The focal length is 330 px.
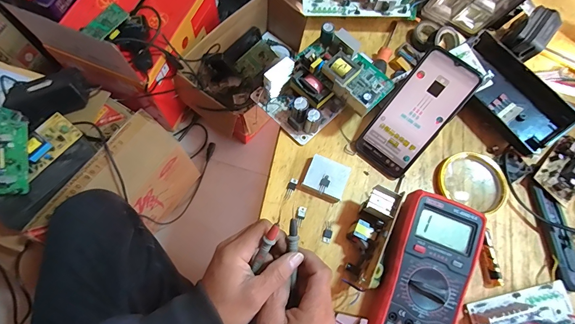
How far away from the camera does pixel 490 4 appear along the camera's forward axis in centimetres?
48.1

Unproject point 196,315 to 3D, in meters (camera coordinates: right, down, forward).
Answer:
(-0.091, 0.154, 0.327)

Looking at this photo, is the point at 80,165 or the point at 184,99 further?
the point at 184,99

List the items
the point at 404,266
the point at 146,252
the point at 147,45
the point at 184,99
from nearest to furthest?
the point at 404,266
the point at 146,252
the point at 147,45
the point at 184,99

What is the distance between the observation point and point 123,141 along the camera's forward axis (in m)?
0.65

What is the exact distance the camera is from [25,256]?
2.073ft

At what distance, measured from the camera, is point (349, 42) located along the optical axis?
16.97 inches

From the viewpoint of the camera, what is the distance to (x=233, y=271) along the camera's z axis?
0.33 metres

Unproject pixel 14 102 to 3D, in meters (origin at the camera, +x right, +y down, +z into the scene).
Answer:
(-0.559, -0.122, 0.661)

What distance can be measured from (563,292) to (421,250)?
193mm

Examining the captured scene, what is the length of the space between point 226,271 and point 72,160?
0.46 meters

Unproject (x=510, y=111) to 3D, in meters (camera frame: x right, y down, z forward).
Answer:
(0.316, -0.071, 0.470)

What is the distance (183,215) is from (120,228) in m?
0.43

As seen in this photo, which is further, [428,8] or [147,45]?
[147,45]

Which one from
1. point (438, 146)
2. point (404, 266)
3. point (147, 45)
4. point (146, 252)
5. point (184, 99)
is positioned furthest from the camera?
point (184, 99)

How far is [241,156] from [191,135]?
0.18 m

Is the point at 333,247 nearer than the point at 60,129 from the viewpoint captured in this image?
Yes

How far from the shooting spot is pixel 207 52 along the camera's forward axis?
955 millimetres

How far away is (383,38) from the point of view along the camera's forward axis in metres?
0.53

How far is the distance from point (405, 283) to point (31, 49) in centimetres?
117.6

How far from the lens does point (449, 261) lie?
0.38m

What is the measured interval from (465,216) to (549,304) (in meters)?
0.15

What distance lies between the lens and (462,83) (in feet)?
1.35
